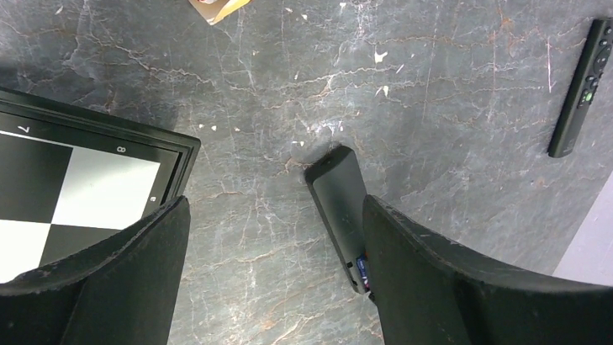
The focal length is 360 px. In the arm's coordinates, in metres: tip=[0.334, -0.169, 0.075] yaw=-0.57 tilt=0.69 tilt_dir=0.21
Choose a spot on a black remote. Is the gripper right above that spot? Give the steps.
Black remote: at (605, 27)
Where the gripper would land: (216, 151)
Gap right in the picture ~ 0.402 m
Gap up in the picture ~ 0.051 m
Picture right, in the arm's axes = (cos(yaw), sin(yaw)) = (cos(-0.57), sin(-0.57)) = (0.842, -0.540)
Picture up, in the arm's axes = (-sin(yaw), cos(yaw)) = (0.540, 0.842)
Move = gap right * picture right + gap up * picture up = 0.402 * (0.842, -0.540) + 0.051 * (0.540, 0.842) = (0.366, -0.174) m
Target = tip + move = (0.334, -0.169) + (0.366, -0.174) = (0.700, -0.343) m
Length of the move = sqrt(0.366**2 + (-0.174)**2) = 0.405 m
Lined up (within 0.02 m)? 0.405 >= 0.02, so no
